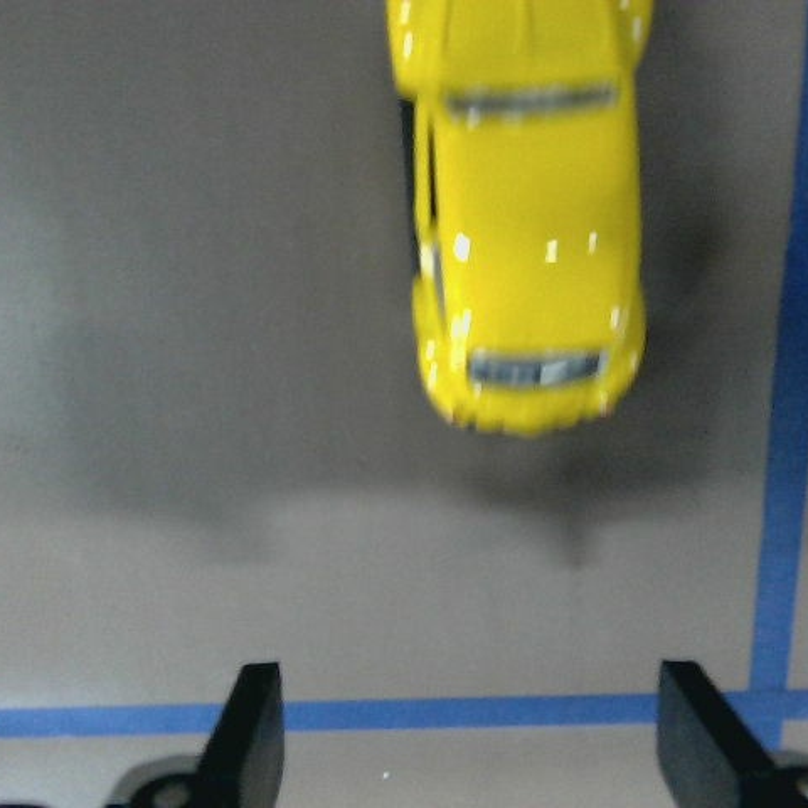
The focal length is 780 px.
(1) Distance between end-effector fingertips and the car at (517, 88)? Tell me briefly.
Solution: 117 millimetres, roughly.
